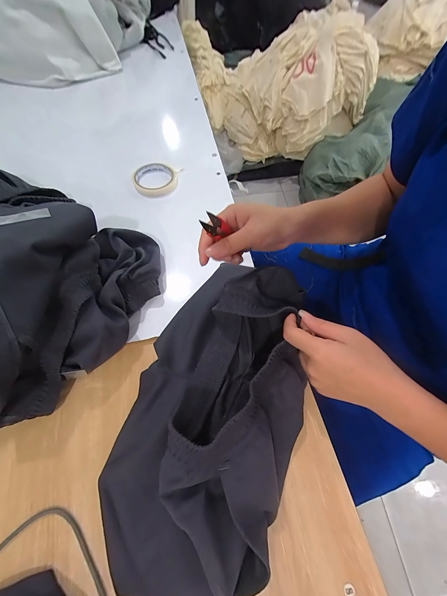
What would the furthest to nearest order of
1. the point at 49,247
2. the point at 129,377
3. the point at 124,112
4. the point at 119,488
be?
the point at 124,112, the point at 129,377, the point at 49,247, the point at 119,488

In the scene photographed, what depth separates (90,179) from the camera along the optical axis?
44.70 inches

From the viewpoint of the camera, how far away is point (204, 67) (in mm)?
1504

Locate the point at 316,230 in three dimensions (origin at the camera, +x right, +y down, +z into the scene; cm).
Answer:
(12.7, -8.8, 31.0)

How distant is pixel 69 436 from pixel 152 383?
132 mm

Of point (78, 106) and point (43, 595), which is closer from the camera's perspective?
point (43, 595)

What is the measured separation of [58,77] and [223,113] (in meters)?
1.08

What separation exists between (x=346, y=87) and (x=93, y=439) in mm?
1857

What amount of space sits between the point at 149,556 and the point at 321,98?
1739mm

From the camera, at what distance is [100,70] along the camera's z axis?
2.453 ft

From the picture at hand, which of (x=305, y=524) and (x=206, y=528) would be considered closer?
(x=206, y=528)

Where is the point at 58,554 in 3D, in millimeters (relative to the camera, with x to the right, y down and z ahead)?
(-185, 293, 247)

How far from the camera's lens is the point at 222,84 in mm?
1574

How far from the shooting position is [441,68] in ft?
0.74

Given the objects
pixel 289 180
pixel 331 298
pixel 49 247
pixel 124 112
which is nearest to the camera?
pixel 49 247

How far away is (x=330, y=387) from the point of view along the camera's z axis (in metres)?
0.24

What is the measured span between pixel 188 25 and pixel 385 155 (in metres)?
1.37

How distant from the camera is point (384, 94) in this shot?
1498 millimetres

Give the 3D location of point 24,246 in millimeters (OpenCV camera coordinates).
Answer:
(-211, -52, 263)

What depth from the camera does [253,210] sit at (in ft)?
0.90

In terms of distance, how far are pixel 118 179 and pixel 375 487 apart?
1.48 m

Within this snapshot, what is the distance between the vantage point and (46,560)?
0.804 feet

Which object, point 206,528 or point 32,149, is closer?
point 206,528
